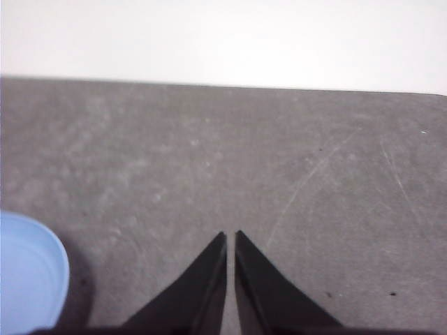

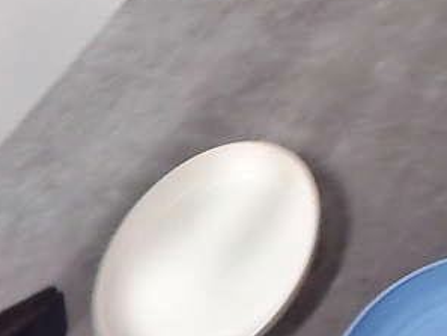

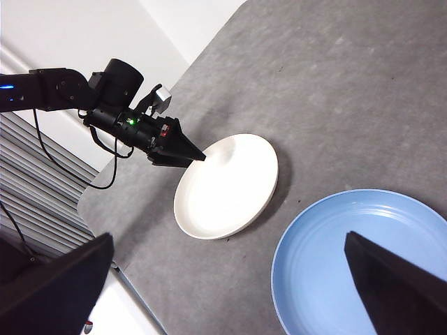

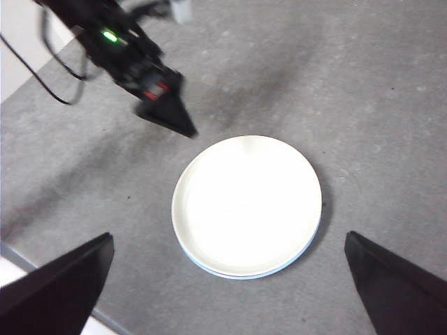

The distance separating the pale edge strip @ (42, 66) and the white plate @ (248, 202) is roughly 67.6cm.
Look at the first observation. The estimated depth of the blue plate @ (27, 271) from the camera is 25.0cm.
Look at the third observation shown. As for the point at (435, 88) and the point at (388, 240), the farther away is the point at (435, 88).
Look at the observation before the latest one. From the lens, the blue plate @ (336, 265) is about 36.2cm away.
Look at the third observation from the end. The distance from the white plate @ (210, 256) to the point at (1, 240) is 27.9cm.
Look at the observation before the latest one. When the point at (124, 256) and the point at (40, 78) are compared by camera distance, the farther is the point at (124, 256).
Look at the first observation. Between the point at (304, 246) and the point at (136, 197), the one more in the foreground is the point at (304, 246).
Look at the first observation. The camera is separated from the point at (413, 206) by 35.8cm.
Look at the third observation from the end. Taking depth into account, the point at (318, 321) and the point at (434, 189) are 12.2cm apart.
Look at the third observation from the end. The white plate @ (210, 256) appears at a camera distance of 54.8cm.
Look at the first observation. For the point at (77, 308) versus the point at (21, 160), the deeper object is the point at (21, 160).
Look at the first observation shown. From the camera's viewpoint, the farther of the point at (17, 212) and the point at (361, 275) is the point at (17, 212).
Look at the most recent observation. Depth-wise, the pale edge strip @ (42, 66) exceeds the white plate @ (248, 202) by 34.5cm.
